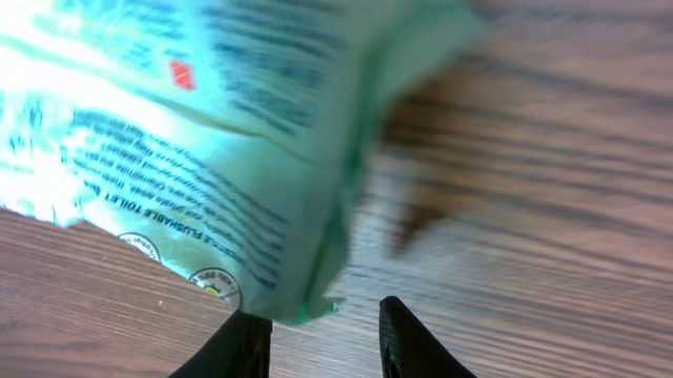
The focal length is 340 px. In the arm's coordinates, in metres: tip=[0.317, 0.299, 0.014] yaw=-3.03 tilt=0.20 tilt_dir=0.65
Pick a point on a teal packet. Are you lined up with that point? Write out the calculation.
Teal packet: at (192, 109)
Where the gripper would land: (343, 266)
Error right in the image ≈ -0.028 m
Error up in the image ≈ 0.057 m
Image right, in the arm's axes = (cos(yaw), sin(yaw)) = (cos(-3.03), sin(-3.03)) = (-0.994, -0.111)
Image up, in the arm's axes = (-sin(yaw), cos(yaw)) = (0.111, -0.994)
Move = error right × image right + error up × image up = -0.028 × (-0.994, -0.111) + 0.057 × (0.111, -0.994) = (0.034, -0.054) m
Goal = tip + move = (0.317, 0.299) + (0.034, -0.054) = (0.351, 0.245) m
Length of the move = √(0.034² + (-0.054)²) = 0.064 m
Lined up (within 0.02 m)? 0.064 ≥ 0.02, so no
